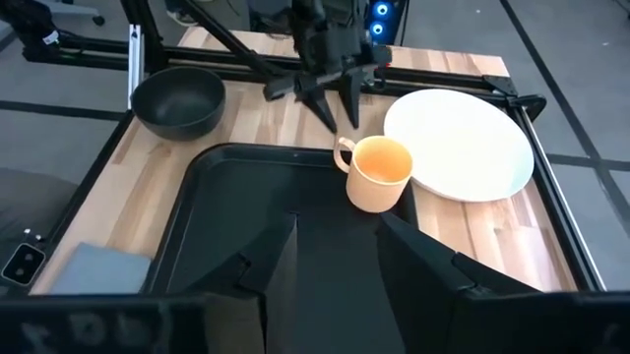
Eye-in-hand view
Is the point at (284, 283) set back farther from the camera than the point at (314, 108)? no
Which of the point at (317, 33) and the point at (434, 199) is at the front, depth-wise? point at (317, 33)
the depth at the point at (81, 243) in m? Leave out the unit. 0.435
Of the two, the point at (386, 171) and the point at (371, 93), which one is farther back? point at (371, 93)
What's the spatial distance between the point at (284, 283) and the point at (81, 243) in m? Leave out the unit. 0.477
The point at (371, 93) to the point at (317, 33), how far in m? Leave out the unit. 0.286
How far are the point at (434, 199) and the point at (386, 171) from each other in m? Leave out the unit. 0.101
